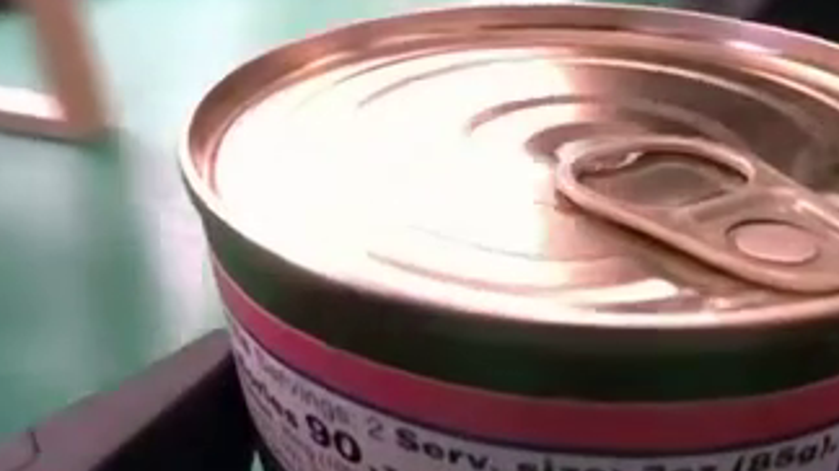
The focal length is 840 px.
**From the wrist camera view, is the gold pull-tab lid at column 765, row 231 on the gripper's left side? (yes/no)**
No

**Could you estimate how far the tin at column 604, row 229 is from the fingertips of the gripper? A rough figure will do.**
0.03 metres

